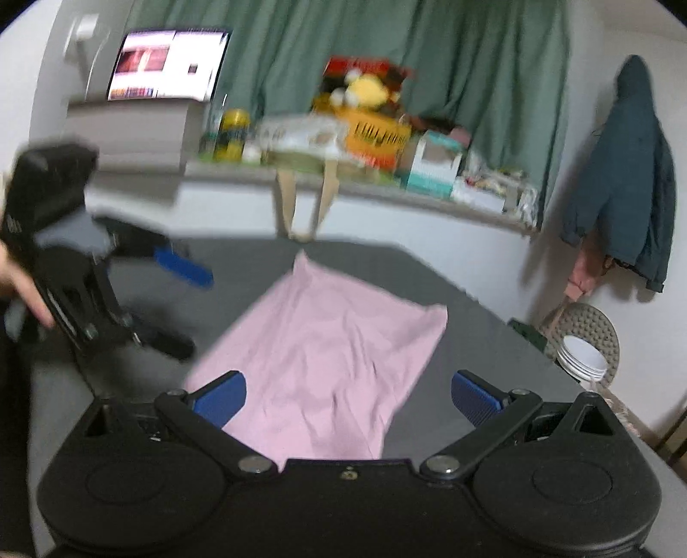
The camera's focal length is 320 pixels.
The distance from the green curtain located at (x=430, y=65) to the spot at (x=301, y=112) is 73cm.
In this image, the depth of the green curtain located at (x=430, y=65) is roughly 125cm.
The camera is separated from the lit monitor located at (x=168, y=65) by 52cm.
For the spot at (x=484, y=193) versus the cluttered shelf located at (x=387, y=189), closer to the camera is the cluttered shelf located at (x=387, y=189).
